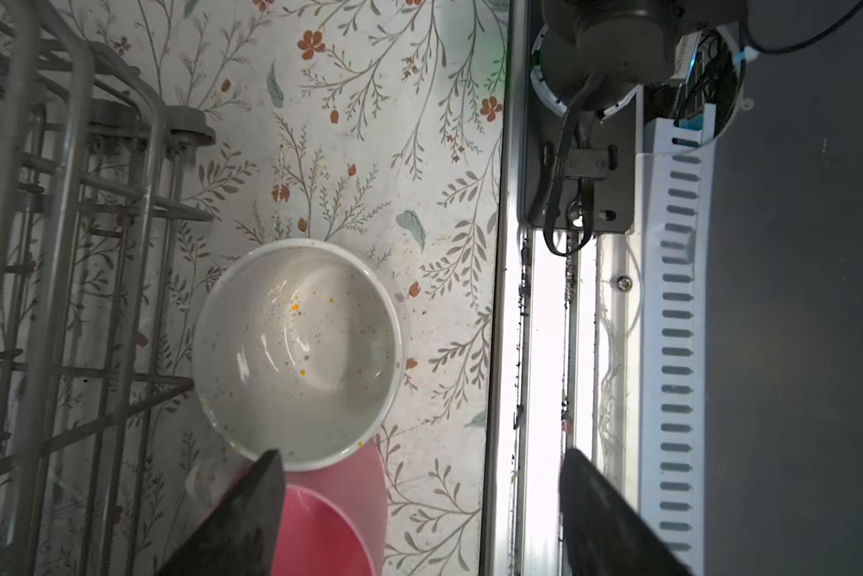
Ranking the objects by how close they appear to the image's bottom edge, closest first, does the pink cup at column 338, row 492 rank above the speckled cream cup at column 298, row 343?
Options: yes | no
yes
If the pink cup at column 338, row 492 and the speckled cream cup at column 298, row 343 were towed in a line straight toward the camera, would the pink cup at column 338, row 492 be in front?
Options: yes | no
yes
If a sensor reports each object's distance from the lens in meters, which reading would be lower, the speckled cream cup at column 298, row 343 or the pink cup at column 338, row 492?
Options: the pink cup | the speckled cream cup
the pink cup
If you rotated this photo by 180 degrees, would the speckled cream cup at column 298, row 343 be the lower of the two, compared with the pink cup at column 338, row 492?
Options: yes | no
yes
